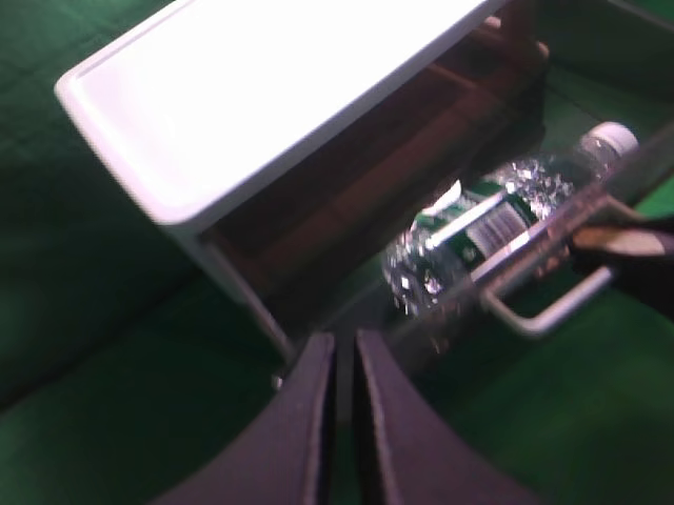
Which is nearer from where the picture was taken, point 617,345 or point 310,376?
point 310,376

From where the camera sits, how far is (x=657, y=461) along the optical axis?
0.417 m

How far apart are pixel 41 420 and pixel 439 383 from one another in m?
0.448

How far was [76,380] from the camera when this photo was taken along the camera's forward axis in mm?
612

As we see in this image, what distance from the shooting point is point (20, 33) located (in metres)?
0.450

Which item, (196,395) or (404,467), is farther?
(196,395)

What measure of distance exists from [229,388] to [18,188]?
28.8 cm

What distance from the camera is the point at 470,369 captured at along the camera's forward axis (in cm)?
49.6

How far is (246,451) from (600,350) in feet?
1.589

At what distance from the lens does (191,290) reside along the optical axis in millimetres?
644

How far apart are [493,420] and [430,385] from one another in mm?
63

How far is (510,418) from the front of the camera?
46.3 cm

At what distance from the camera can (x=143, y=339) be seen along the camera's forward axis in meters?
0.621

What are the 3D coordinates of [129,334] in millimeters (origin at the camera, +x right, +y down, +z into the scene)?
(-252, 120, 631)

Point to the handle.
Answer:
(548, 314)

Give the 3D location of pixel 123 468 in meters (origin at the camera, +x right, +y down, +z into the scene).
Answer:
(-0.218, 0.238, 0.533)

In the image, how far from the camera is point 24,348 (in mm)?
595

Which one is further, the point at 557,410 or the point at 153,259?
the point at 153,259

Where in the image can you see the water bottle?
[474, 225]

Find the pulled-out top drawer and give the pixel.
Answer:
(506, 276)
